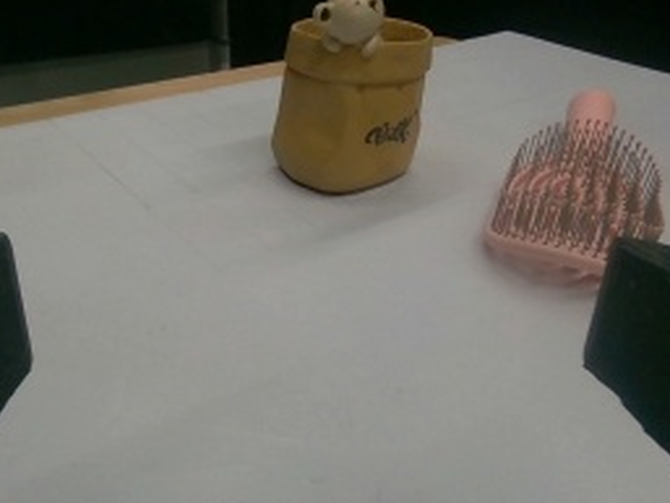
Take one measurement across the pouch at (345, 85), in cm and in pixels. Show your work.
Actual size ≈ 7.2 cm
Edges: (286, 75), (420, 98)
Apparent size = sqrt((420 - 286)^2 + (98 - 75)^2) = 136 px
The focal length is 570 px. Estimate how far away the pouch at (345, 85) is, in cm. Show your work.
Distance from the camera = focal length * actual size / apparent size = 570 * 7.2 / 136 = 30.2 cm
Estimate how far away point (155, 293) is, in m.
0.24
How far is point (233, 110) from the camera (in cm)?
41.7
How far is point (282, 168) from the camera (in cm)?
32.4
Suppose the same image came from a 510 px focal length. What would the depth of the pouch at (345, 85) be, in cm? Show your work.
Distance from the camera = focal length * actual size / apparent size = 510 * 7.2 / 136 = 27.0 cm
